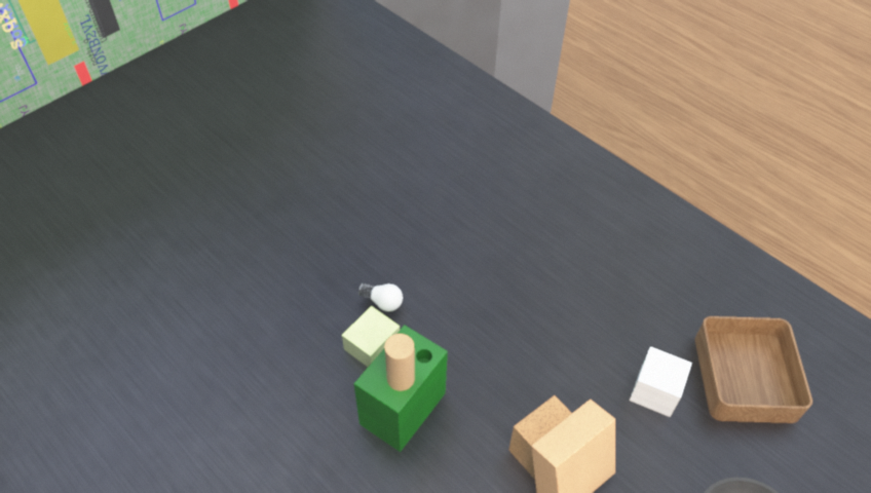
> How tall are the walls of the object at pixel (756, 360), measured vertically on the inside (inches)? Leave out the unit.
1.1
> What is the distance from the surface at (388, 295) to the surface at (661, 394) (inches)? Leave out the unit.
10.9
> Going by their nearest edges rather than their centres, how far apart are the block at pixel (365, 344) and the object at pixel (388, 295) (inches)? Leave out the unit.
0.4
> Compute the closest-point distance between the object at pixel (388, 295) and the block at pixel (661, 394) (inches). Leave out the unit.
9.5
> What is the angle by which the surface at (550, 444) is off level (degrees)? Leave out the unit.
15
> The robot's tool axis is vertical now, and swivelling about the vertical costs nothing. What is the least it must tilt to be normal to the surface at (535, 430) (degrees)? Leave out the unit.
0
